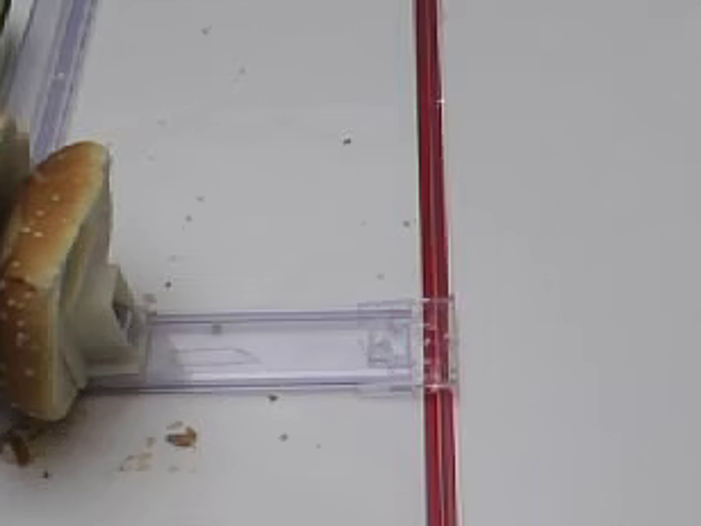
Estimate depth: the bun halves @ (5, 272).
Depth: 31.9 cm.
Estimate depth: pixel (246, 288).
Depth: 40.8 cm.
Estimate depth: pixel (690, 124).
Depth: 44.6 cm.
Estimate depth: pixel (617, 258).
Depth: 40.4 cm.
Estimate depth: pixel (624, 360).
Depth: 37.6 cm.
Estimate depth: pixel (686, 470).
Depth: 34.9 cm.
